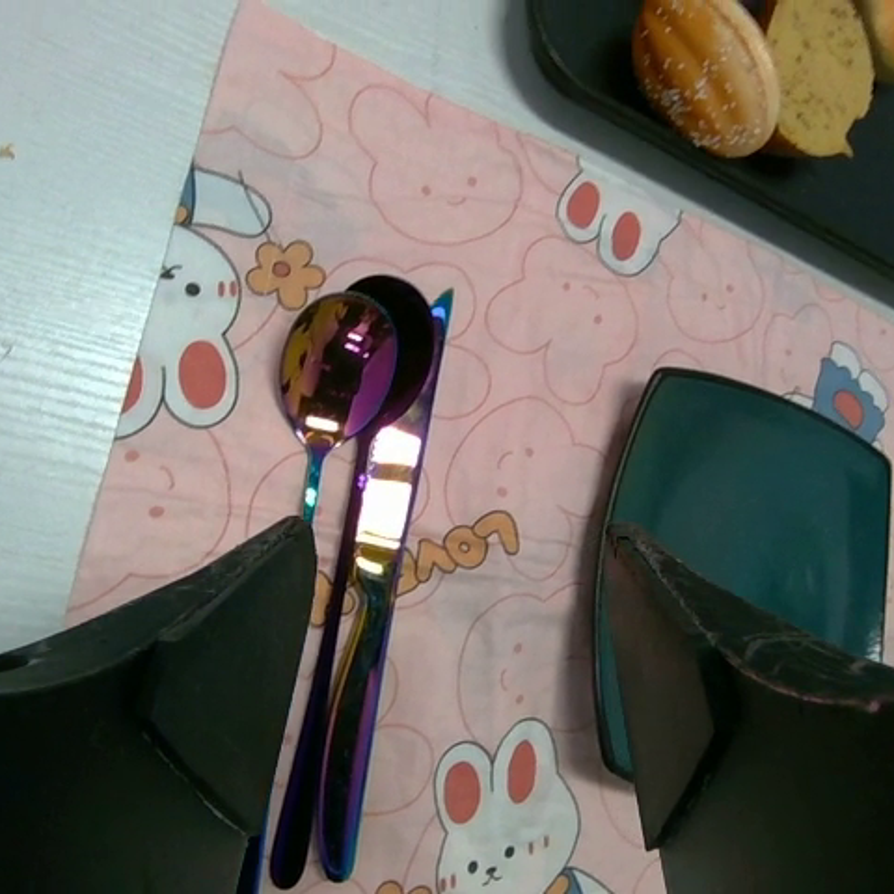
fingertips to the bun at pixel (x=706, y=73) under 0.1 m?
(A) Yes (B) No
B
Check whether the spoon at pixel (x=341, y=352) sits less than 0.24 m away from the jaw tips.
(A) Yes (B) No
A
Along the approach vector, what's the offset from the TCP to the pink placemat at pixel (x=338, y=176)?
(A) 0.246 m (B) 0.352 m (C) 0.503 m (D) 0.172 m
D
